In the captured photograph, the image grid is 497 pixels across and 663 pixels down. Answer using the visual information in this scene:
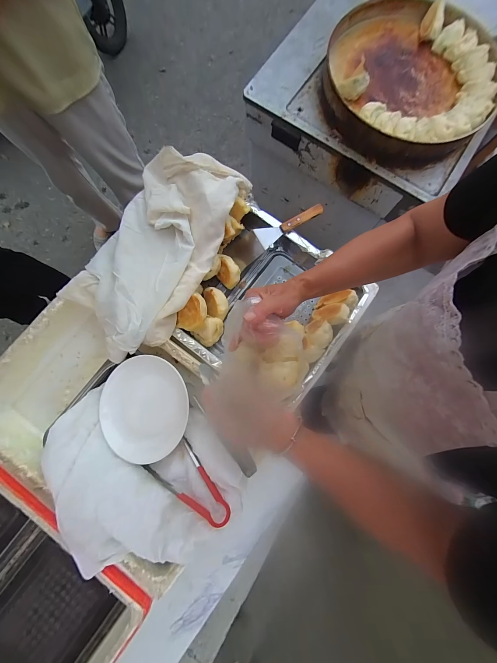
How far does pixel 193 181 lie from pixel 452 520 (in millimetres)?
745

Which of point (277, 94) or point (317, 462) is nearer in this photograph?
point (317, 462)

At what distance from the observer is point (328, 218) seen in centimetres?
109.1

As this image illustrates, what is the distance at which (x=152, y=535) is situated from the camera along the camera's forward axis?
50.3cm

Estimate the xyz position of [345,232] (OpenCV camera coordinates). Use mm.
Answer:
(428, -436, 1136)

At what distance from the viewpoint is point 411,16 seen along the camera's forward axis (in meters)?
0.816

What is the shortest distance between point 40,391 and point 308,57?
4.140 feet

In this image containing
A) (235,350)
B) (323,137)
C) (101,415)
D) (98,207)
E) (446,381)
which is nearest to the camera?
(446,381)

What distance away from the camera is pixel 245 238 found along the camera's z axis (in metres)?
0.716

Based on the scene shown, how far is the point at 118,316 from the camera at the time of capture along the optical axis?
0.572 metres

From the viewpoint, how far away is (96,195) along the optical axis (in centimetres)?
112.3

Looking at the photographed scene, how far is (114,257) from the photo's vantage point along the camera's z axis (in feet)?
1.950

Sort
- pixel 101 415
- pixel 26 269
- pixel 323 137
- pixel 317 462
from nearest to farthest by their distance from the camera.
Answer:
pixel 317 462 → pixel 101 415 → pixel 323 137 → pixel 26 269

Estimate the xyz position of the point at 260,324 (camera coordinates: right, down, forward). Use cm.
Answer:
(1.6, -1.0, 35.7)

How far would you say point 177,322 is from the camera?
62.0 cm

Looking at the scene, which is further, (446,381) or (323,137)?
(323,137)

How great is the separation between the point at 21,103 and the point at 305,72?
81.5 centimetres

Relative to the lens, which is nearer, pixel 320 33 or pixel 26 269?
pixel 320 33

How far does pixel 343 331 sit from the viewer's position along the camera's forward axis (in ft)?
2.032

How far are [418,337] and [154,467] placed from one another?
54.3 cm

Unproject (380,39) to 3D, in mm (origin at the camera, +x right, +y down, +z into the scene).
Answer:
(414, -915, 810)

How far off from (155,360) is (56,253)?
141.1 centimetres

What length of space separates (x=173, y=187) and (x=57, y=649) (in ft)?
3.458
